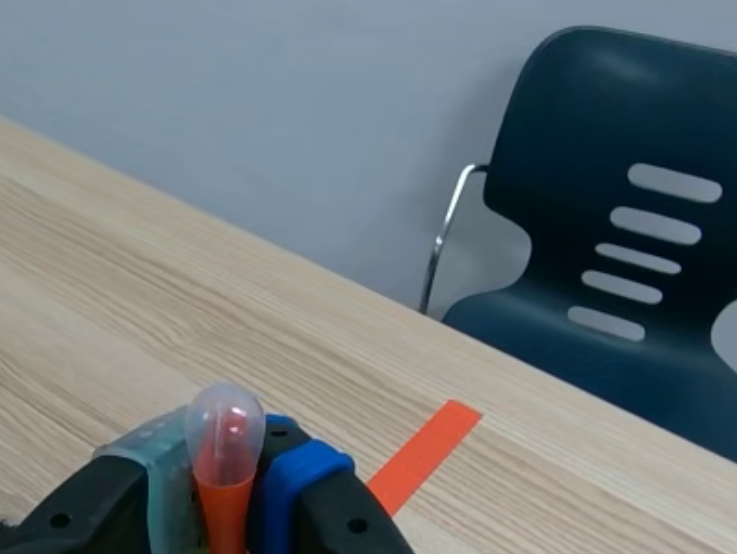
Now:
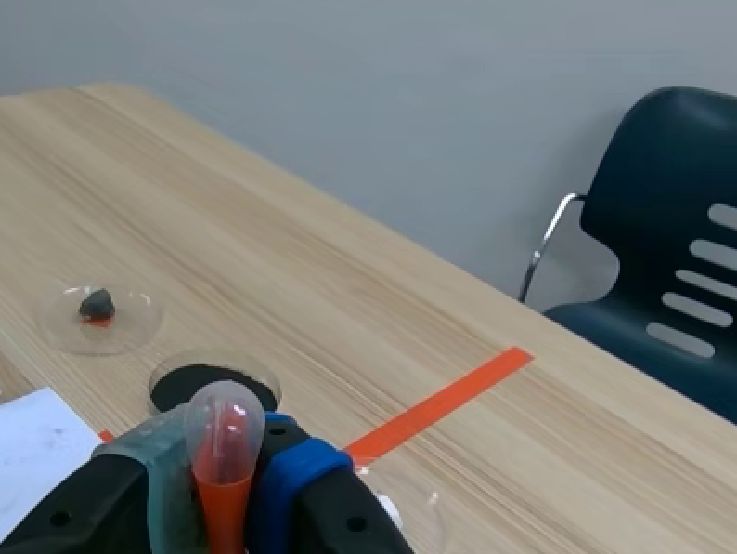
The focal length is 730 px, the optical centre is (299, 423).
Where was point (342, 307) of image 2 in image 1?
[181, 368]
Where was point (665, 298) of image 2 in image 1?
[585, 277]
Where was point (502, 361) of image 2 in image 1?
[437, 429]
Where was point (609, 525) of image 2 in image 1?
out of view
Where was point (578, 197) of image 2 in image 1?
[478, 169]
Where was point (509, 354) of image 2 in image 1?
[446, 414]
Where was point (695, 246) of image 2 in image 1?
[616, 215]
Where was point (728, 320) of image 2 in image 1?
[658, 296]
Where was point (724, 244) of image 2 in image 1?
[649, 210]
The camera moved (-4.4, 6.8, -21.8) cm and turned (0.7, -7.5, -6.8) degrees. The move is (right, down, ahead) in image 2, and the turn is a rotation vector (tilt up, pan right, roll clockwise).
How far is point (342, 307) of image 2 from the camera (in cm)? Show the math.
In image 1: (181, 368)
Lens distortion: small
Without the rotation = (181, 368) rotated by (-0.7, 7.5, 6.8) degrees = (284, 370)
Disparity in y = 370 - 307 = 63 px
Pixels from centre = 370 - 423 = -53 px
Depth = (focal length · move down - pixels from centre · move ahead) / disparity = (730 · 6.8 - (-53) · (-21.8)) / 63 = (4964 - 1155.4) / 63 = 3808.6 / 63 = 60.5 cm
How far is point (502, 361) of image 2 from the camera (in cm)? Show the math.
In image 1: (437, 429)
Lens distortion: small
Without the rotation = (437, 429) rotated by (-0.7, 7.5, 6.8) degrees = (537, 461)
Disparity in y = 461 - 361 = 100 px
Pixels from centre = 461 - 423 = 38 px
Depth = (focal length · move down - pixels from centre · move ahead) / disparity = (730 · 6.8 - 38 · (-21.8)) / 100 = (4964 - (-828.4)) / 100 = 5792.4 / 100 = 57.9 cm
